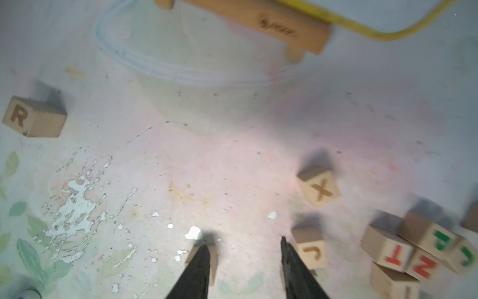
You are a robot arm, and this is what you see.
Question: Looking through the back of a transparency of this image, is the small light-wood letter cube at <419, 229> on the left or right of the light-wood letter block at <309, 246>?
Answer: Left

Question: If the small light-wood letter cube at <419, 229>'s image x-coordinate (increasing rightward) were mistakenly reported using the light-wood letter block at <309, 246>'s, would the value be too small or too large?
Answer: Too small

